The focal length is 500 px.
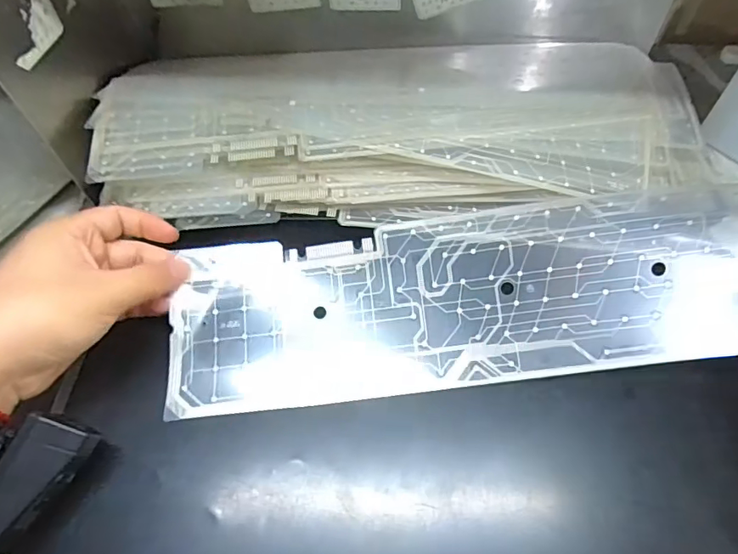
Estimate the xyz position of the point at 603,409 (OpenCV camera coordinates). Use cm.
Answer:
(14.9, 8.4, 30.1)

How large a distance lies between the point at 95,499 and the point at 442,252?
0.246 metres

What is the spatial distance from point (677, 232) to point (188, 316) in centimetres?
31.6

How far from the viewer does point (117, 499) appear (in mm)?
291

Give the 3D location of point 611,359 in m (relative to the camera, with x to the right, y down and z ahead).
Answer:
(0.156, 0.053, 0.305)

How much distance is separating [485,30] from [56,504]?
18.47 inches

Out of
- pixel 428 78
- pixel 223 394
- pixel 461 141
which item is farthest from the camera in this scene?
pixel 428 78

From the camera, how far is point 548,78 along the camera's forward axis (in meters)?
0.392

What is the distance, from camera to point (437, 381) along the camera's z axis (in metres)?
0.316

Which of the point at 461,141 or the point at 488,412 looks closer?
the point at 488,412

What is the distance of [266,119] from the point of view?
374 millimetres

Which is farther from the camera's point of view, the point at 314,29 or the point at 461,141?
the point at 314,29

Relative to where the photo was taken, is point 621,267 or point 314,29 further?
point 314,29

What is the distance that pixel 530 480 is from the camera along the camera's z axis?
28.0cm

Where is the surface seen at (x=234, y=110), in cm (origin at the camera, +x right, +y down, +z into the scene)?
(-9.8, -12.4, 38.1)

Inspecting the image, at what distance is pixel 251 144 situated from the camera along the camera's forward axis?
1.190 feet

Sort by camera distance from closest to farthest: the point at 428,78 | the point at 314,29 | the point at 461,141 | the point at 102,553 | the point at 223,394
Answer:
the point at 102,553, the point at 223,394, the point at 461,141, the point at 428,78, the point at 314,29

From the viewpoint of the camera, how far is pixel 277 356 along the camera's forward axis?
33.1 cm

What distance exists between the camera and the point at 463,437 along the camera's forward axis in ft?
0.971

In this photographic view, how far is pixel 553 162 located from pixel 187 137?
26.3 cm

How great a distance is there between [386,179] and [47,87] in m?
0.236

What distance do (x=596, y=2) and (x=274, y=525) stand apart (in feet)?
1.562

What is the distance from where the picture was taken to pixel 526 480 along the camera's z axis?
0.919 feet
